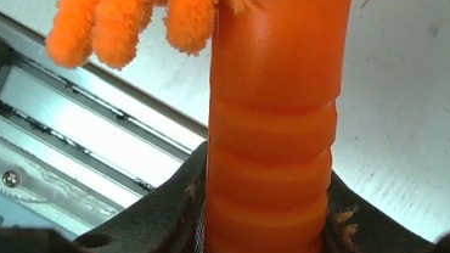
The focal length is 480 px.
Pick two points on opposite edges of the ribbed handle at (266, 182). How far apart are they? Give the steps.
Physical span ≈ 2.2 cm
Edges: (207, 176), (326, 190)
Span in pixels = √((326 - 207)² + (190 - 176)²) = 120 px
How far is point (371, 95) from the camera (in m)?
0.250
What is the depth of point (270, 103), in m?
0.080
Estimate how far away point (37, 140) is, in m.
0.269
